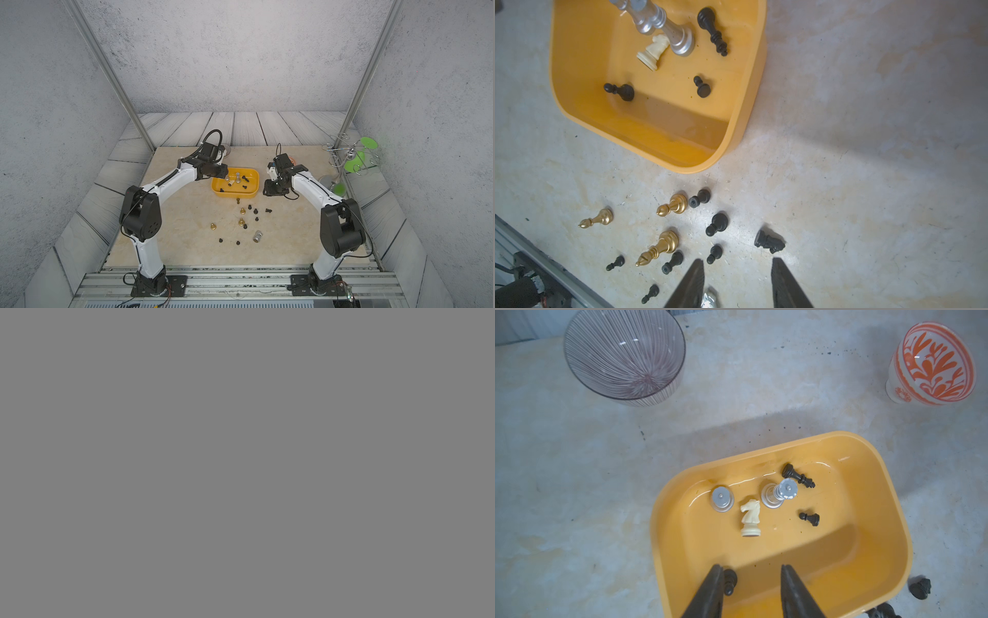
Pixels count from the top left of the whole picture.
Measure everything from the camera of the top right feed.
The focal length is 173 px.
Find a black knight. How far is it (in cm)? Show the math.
Pixel: (770, 241)
Edges: (756, 236), (782, 249)
Size in the image = √((782 - 756)² + (249 - 236)²) = 29 px
True size ≈ 3.2 cm
Depth = focal length × true size / size in the image = 173 × 3.2 / 29 = 19.1 cm
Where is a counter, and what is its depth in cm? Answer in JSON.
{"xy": [868, 186], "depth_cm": 16.1}
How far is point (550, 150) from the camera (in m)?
0.330
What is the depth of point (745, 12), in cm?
17.4
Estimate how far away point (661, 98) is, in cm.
22.8
